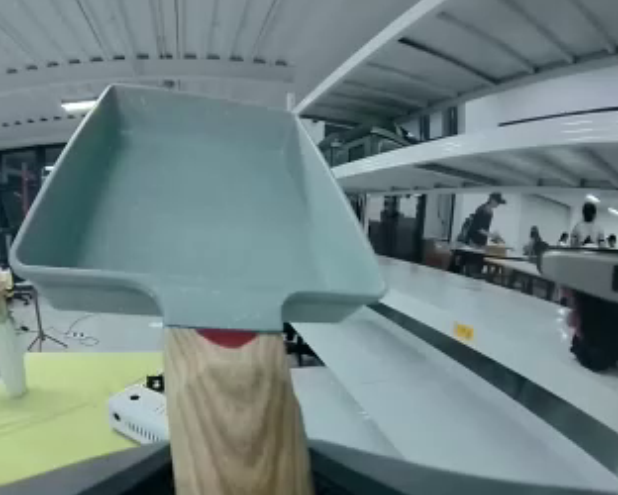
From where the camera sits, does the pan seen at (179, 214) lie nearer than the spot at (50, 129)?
yes
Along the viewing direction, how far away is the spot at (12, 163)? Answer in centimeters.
341.7 cm
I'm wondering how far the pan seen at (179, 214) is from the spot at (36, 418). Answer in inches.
27.8 in
